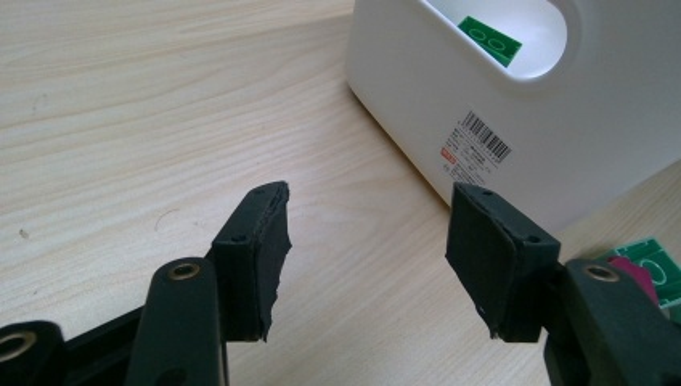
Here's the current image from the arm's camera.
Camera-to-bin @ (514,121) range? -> around 5.2 inches
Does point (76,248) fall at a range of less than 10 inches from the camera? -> yes
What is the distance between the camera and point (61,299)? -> around 5.4 inches
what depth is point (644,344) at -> around 2.0 inches
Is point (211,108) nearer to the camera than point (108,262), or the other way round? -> point (108,262)
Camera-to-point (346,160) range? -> around 8.0 inches
